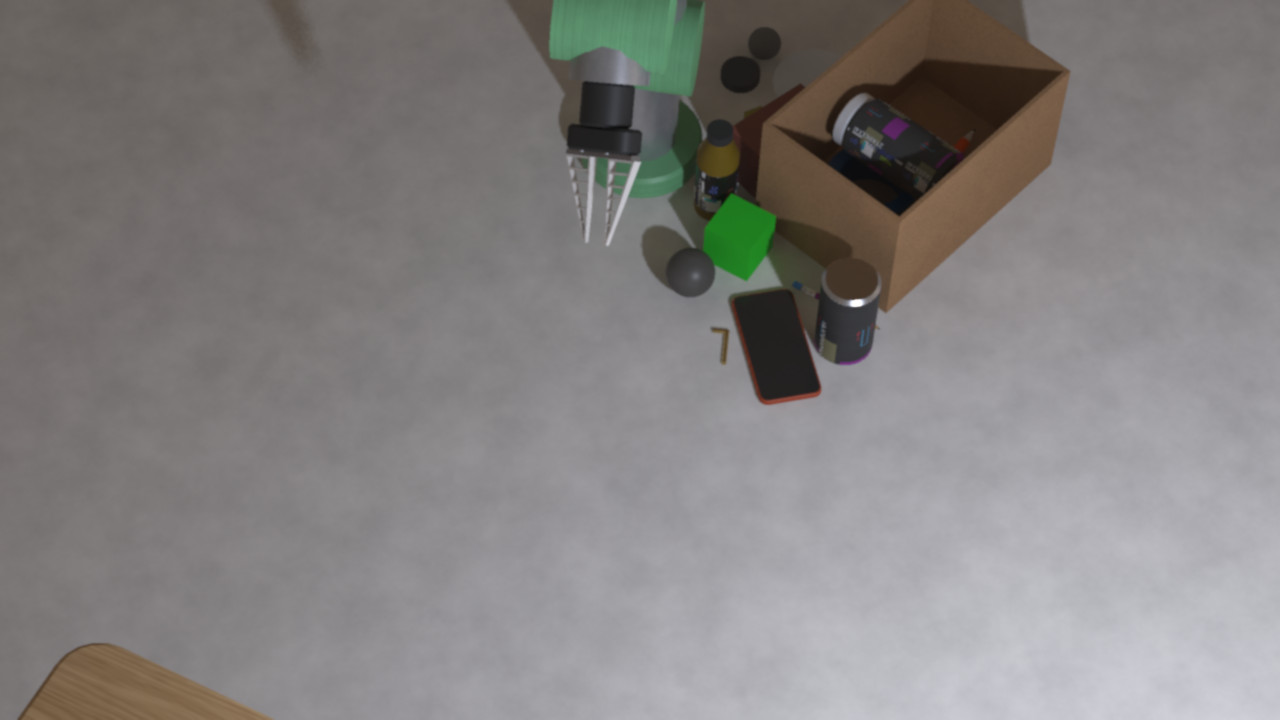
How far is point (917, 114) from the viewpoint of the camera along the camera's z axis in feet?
12.65

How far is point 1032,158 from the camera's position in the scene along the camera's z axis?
3.76 metres

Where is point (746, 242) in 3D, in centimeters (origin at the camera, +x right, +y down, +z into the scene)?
(12.0, -13.3, 367.1)

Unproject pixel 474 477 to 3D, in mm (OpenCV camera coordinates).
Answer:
(-181, 128, 3550)

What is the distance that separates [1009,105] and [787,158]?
321mm

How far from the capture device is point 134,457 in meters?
3.55

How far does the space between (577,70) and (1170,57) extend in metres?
0.91

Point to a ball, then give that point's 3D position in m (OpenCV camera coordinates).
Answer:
[690,272], at (0.057, -0.098, 3.654)

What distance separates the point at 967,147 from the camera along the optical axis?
3.83 metres

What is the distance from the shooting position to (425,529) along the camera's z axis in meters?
3.51

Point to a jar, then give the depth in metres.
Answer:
(894, 145), 3.680 metres

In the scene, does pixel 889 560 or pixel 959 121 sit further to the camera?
pixel 959 121

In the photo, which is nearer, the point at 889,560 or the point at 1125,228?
the point at 889,560

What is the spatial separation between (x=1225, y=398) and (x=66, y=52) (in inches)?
55.92

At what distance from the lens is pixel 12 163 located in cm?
378.1

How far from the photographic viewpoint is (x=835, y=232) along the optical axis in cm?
366.2

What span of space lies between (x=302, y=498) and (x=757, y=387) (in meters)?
0.52

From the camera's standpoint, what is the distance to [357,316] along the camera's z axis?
3670mm
